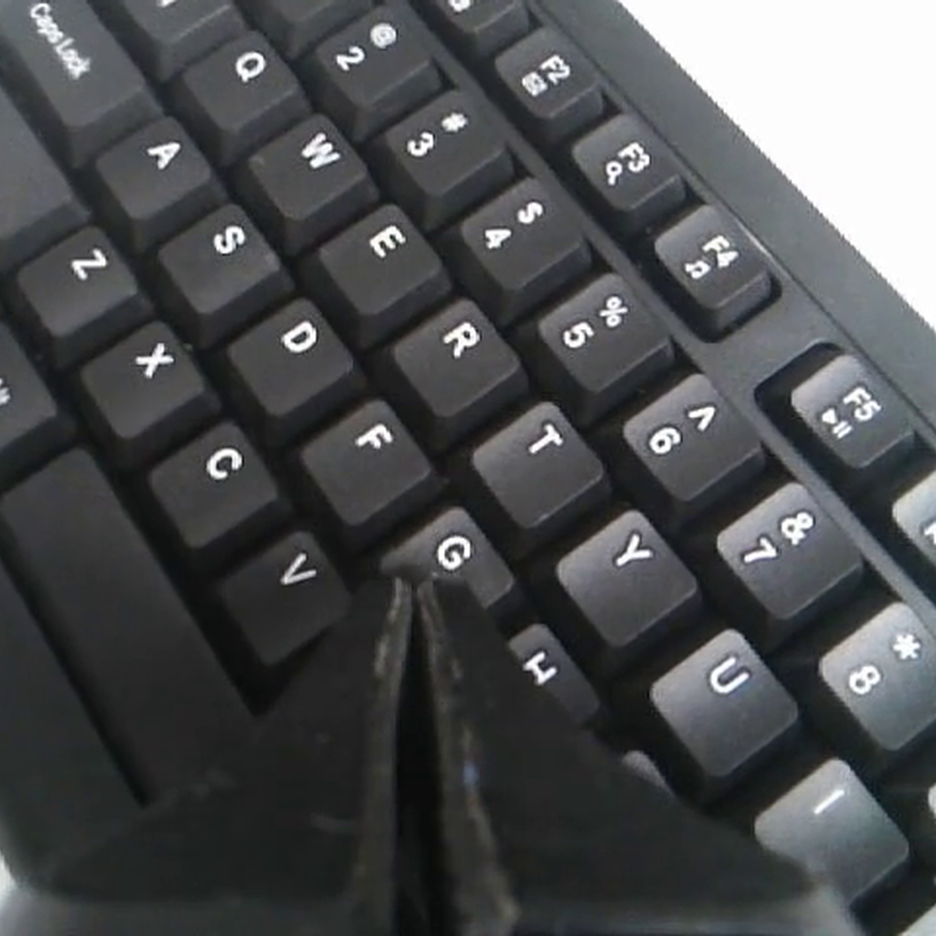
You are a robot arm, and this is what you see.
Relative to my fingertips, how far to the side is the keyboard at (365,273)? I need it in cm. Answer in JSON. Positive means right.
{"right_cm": -0.6}
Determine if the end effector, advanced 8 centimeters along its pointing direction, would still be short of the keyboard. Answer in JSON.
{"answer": false}
